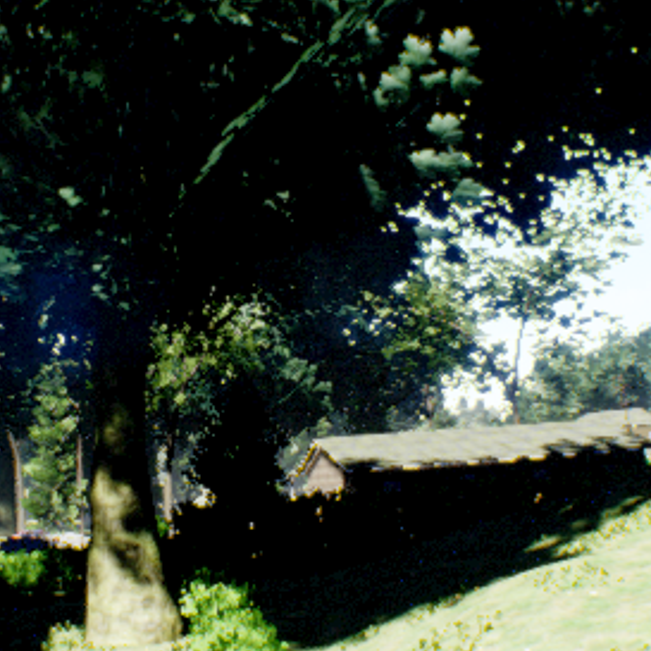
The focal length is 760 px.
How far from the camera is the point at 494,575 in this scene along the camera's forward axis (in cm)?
1900

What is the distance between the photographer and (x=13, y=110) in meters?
15.7

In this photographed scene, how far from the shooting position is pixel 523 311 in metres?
67.6

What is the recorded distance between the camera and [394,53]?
1899 centimetres

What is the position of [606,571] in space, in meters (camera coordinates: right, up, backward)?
(5.01, -4.50, -15.20)

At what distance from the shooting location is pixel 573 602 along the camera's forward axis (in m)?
13.5

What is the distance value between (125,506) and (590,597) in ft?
36.8

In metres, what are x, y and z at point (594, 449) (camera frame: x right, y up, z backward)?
(16.52, -7.77, -51.98)

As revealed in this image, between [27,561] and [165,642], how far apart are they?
56.6 feet

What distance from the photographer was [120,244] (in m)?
13.8

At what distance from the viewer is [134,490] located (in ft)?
64.3

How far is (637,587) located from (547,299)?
53812 millimetres

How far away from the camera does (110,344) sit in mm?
20301

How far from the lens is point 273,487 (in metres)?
34.8

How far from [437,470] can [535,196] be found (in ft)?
90.0

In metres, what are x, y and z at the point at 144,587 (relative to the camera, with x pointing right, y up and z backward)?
(-4.68, -6.56, -18.89)
